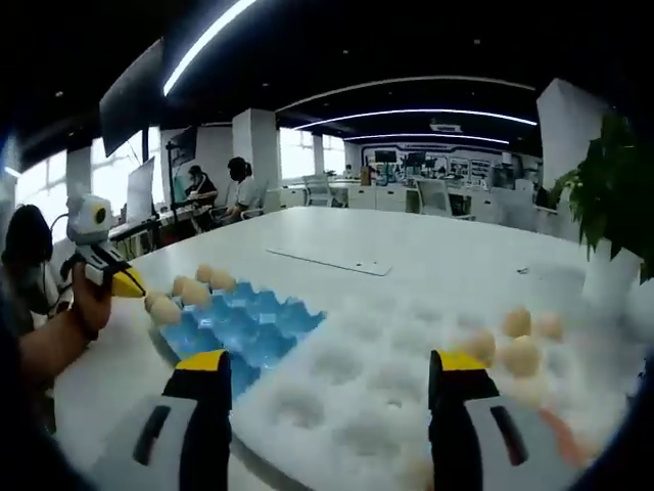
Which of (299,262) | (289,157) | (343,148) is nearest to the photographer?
(299,262)

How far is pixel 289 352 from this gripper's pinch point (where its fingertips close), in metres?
0.06

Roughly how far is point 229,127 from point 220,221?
3.44 m

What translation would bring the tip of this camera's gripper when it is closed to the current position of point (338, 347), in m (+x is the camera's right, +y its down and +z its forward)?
(-0.004, 0.023, 0.043)

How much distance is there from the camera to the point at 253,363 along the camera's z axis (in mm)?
159

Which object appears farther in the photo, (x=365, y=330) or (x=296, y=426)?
(x=365, y=330)

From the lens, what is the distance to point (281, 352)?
0.591 ft

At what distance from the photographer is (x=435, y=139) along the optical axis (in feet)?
16.73

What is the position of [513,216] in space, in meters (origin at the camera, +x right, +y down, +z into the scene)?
(1.435, -0.298, 1.215)

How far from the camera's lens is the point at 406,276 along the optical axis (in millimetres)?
347

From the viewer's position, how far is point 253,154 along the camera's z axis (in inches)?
148.49

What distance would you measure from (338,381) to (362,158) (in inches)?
271.53

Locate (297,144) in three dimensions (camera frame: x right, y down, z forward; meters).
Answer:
(-0.864, -2.947, 5.227)

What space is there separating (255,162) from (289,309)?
4327 mm

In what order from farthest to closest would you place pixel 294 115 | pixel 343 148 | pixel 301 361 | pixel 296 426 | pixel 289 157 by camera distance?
pixel 343 148 → pixel 289 157 → pixel 294 115 → pixel 301 361 → pixel 296 426

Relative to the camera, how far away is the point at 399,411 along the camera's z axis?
107 millimetres

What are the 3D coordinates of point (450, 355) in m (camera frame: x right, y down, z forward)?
(0.060, 0.051, 0.088)

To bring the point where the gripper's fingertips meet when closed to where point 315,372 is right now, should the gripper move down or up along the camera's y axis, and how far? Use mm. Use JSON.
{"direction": "down", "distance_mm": 34}

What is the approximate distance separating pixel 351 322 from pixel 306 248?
329 millimetres

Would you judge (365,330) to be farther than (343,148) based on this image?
No

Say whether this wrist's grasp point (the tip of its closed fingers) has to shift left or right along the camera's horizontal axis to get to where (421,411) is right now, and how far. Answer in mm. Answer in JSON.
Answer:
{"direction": "right", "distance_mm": 48}

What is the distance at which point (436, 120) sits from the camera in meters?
4.36

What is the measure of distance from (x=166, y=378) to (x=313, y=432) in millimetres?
170

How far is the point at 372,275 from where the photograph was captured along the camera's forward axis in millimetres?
361

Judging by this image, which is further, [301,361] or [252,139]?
[252,139]

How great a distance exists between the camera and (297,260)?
44.5 cm

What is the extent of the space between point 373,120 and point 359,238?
576.8 cm
